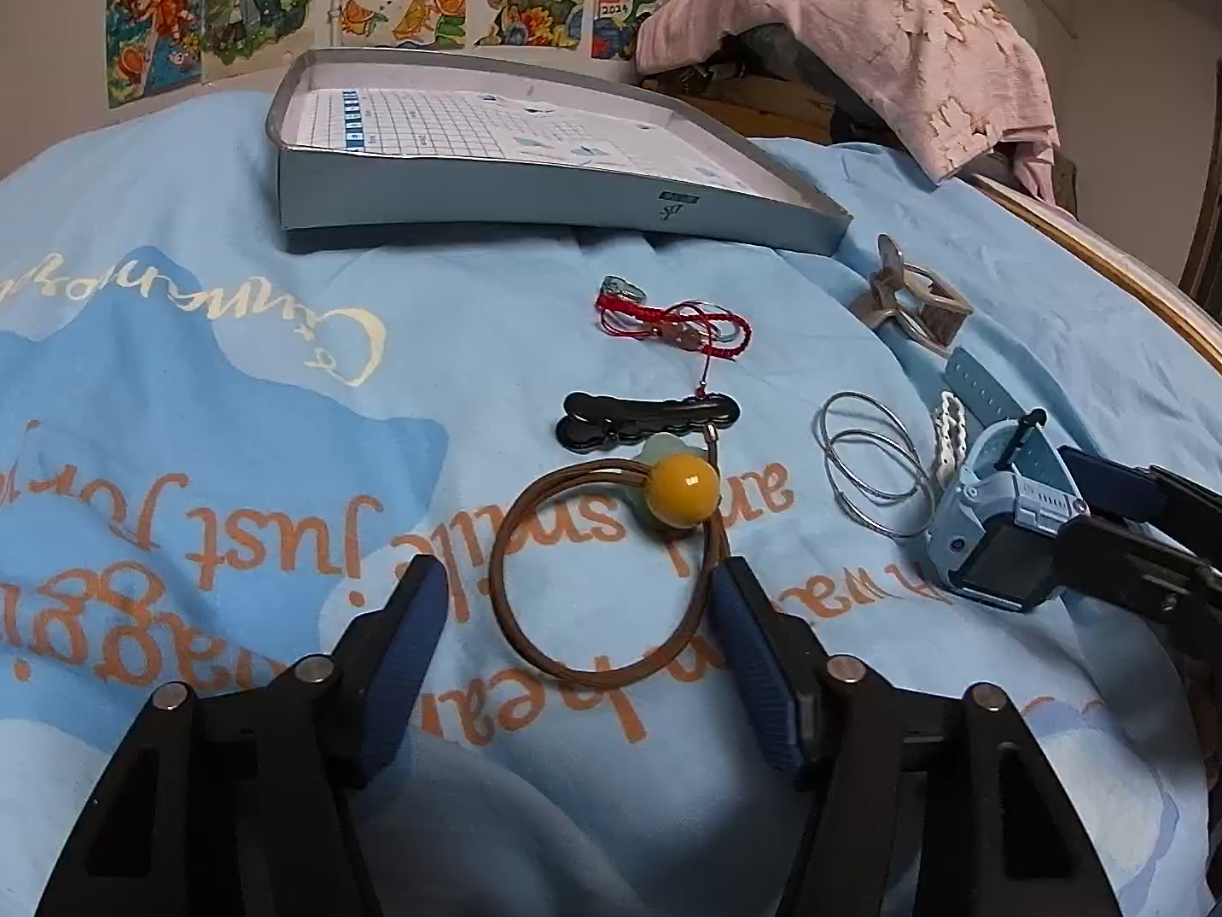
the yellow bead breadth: 17 millimeters.
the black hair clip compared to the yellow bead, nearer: The yellow bead.
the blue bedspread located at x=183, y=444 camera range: 104 millimeters.
